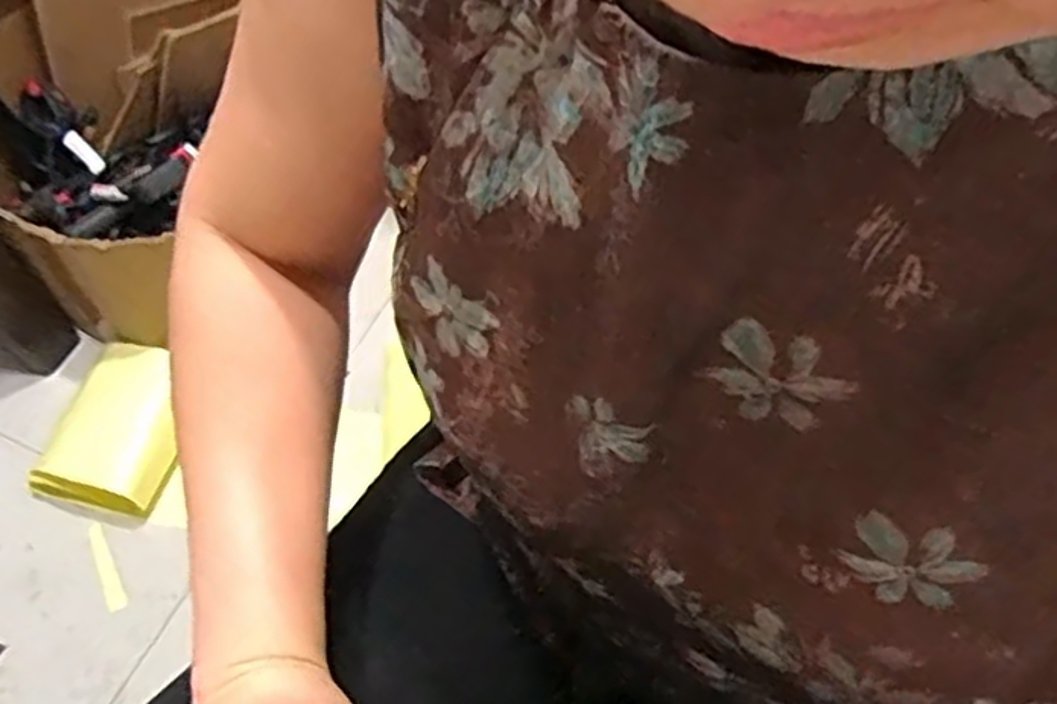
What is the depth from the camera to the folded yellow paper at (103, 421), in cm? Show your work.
Edges: (121, 343), (121, 518)
Real span across the line of sight ≈ 22.9 cm
Apparent span = 518 − 343 = 175 px
Focal length ≈ 890 px
Depth = focal length × real span ÷ apparent span = 890 × 22.9 ÷ 175 = 116.5 cm
